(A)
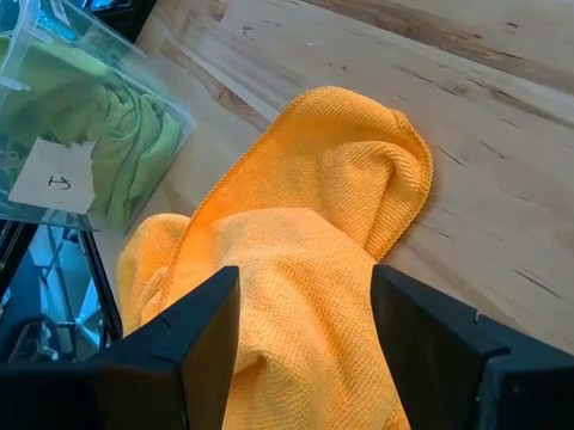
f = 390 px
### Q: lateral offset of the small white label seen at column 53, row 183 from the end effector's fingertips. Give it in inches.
left by 7.6 in

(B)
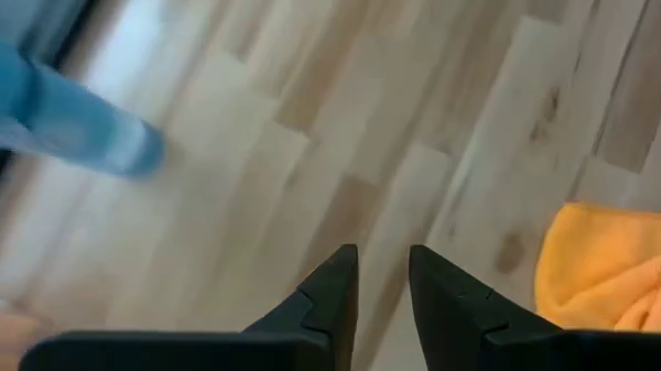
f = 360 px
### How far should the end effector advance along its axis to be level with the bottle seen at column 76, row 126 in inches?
6.0 in

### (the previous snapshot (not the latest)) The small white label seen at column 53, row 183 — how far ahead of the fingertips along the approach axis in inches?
8.4 in

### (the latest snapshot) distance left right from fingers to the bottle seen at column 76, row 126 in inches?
left by 8.1 in

